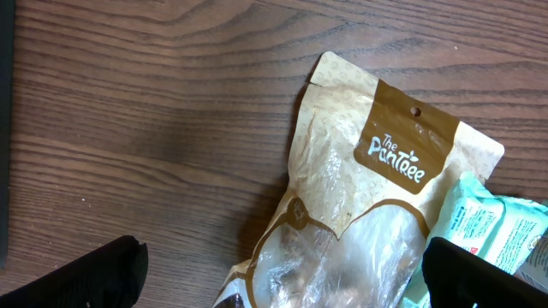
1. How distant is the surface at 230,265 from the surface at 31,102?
0.194 m.
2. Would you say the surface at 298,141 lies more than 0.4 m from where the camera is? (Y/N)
N.
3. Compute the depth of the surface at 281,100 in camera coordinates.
0.202 m.
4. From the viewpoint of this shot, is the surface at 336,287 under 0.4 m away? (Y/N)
Y.
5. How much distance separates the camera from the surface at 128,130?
0.206 m.
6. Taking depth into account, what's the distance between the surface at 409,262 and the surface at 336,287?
0.060 m.
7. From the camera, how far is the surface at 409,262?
0.203 m.
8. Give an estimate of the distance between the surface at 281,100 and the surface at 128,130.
0.115 m.
